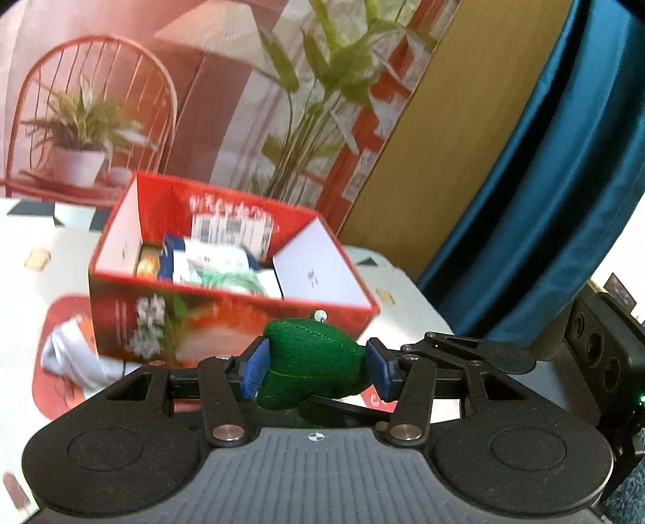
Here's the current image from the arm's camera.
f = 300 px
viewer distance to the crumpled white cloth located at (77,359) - 20 cm
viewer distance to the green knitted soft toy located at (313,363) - 13 cm
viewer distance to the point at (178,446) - 5 cm
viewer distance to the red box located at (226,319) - 25 cm
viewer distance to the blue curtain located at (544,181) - 47 cm
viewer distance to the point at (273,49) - 47 cm
